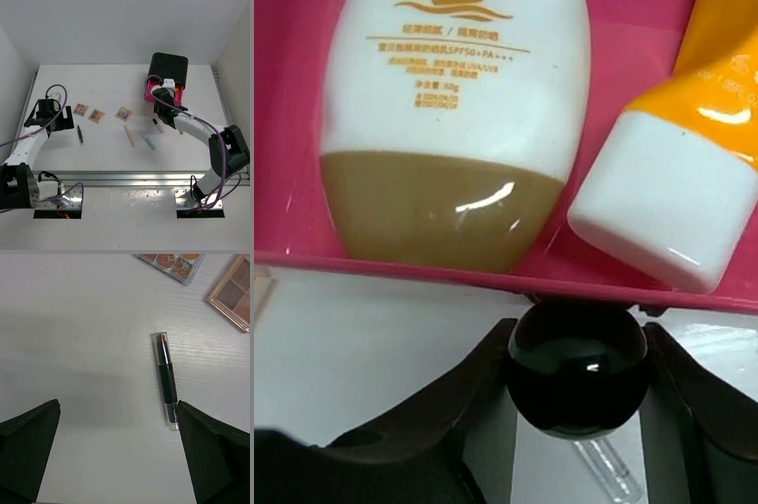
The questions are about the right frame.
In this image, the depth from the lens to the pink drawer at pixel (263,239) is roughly 0.141 m.
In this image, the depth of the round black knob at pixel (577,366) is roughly 0.103 m.
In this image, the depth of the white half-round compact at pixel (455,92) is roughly 0.115 m.
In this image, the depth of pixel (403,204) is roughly 0.116 m.
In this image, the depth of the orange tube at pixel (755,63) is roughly 0.119 m.
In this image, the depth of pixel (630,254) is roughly 0.121 m.
